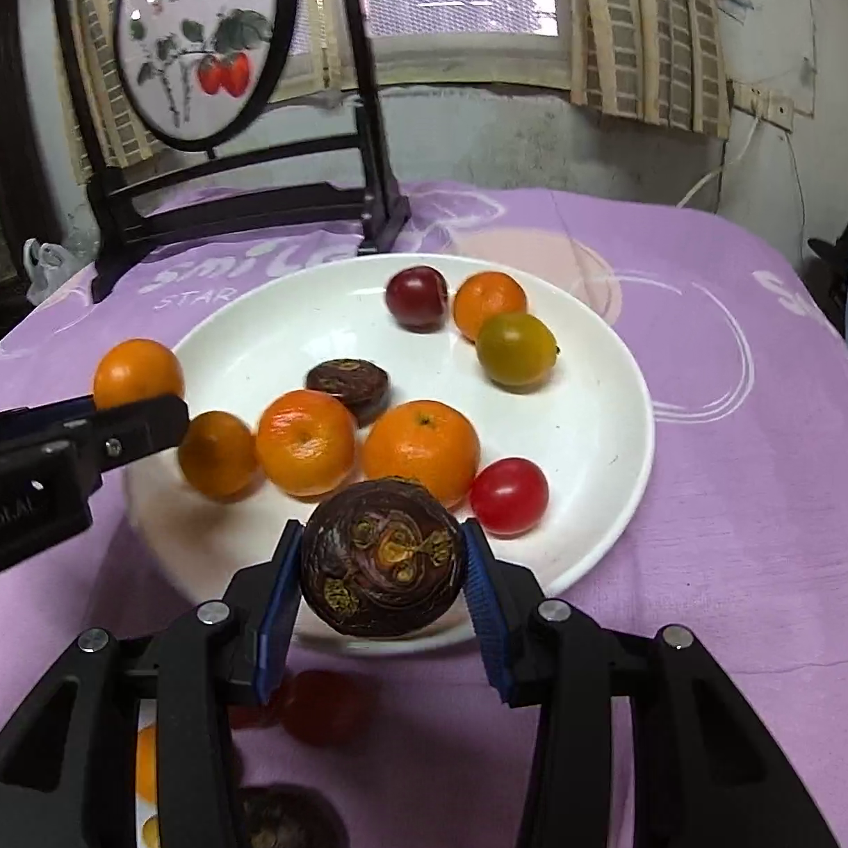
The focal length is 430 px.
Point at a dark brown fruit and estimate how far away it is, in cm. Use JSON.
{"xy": [381, 547], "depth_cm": 10.3}
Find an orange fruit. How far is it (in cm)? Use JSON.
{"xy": [427, 443], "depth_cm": 15.3}
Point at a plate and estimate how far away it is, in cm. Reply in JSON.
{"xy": [586, 428], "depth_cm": 19.0}
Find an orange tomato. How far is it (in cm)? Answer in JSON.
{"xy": [489, 293], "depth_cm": 22.6}
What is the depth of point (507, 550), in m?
0.154
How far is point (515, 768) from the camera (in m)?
0.103
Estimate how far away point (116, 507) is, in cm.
19.4
